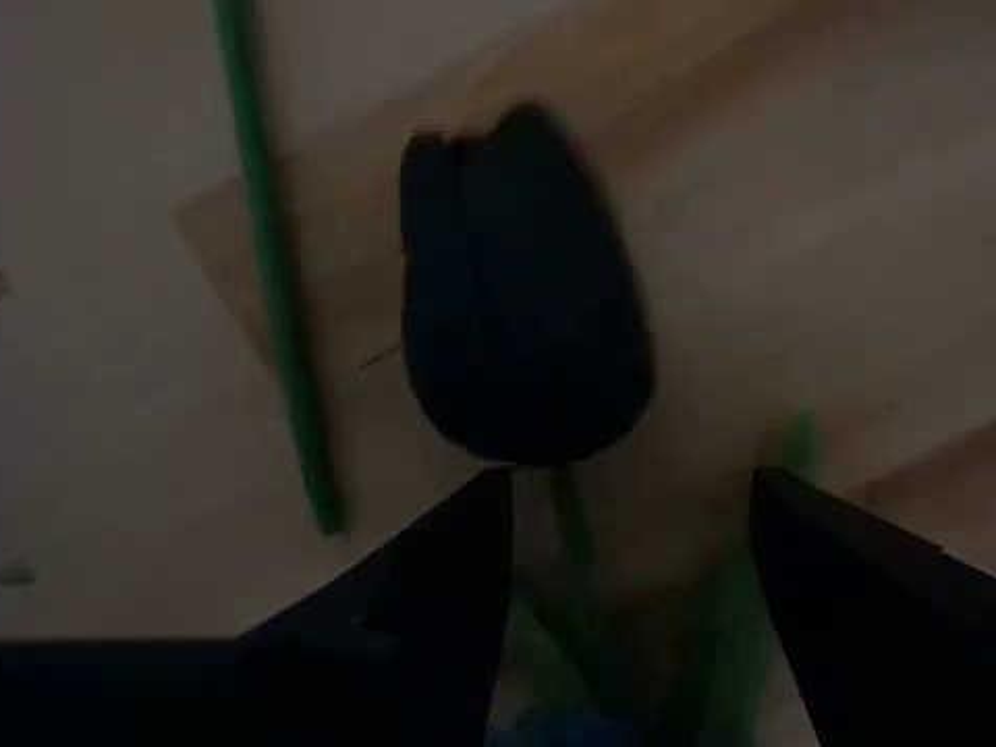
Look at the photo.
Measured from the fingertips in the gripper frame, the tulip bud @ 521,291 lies 0.7 inches to the left, 1.3 inches up and 0.0 inches forward.
